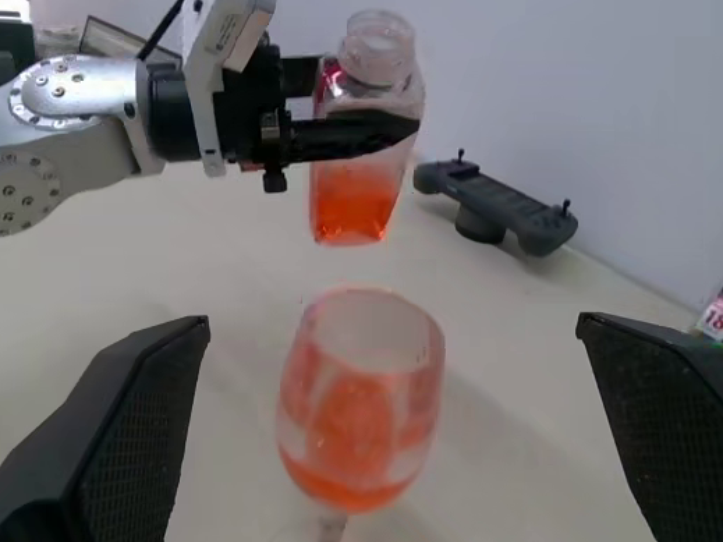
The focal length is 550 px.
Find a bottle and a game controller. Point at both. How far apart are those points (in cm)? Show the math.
Bottle: at (355, 198), depth ≈ 32.1 cm
Game controller: at (498, 212), depth ≈ 62.9 cm
Difference in the image plane ≈ 17.4 cm
Depth difference = 62.9 − 32.1 = 30.8 cm
Distance = √(difference in the image plane² + depth difference²) = √(17.4² + 30.8²) = 35.4 cm
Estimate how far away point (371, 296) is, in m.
0.23
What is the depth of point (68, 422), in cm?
6.6
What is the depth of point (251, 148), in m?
0.28
